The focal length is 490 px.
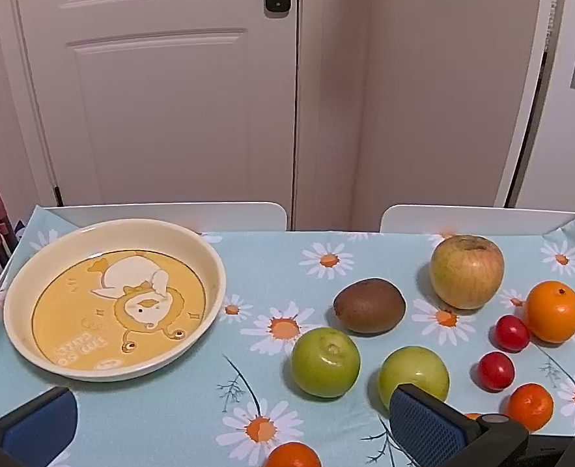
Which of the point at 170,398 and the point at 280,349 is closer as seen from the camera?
the point at 170,398

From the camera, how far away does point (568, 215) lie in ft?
1.712

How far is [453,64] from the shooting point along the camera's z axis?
2.299ft

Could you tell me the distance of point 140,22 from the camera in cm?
114.9

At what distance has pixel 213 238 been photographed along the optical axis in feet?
1.642

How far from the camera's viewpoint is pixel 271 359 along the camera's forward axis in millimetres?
383

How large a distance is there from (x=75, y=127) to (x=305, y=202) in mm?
739

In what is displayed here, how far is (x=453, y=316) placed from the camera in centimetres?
43.0

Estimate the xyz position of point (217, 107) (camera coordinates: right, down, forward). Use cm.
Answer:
(-18.9, -35.2, 131.2)

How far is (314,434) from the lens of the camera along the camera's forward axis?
0.327 metres

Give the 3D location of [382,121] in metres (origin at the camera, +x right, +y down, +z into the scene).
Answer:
(0.233, -0.272, 1.144)

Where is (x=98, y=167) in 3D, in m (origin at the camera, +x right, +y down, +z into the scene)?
(-0.572, -0.209, 1.394)

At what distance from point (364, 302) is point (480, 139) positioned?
1.202ft

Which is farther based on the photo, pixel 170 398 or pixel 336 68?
pixel 336 68

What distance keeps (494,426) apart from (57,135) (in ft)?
4.785

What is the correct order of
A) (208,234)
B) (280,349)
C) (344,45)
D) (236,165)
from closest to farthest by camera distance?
1. (280,349)
2. (208,234)
3. (344,45)
4. (236,165)

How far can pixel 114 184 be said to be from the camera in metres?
1.435

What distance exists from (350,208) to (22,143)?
41.00 inches

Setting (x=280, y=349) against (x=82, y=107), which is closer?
(x=280, y=349)

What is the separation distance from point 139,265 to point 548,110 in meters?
0.506

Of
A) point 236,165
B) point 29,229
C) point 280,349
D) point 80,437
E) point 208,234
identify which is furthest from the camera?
point 236,165

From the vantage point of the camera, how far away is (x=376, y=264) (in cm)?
48.2

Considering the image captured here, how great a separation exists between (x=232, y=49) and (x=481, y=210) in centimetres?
91.3
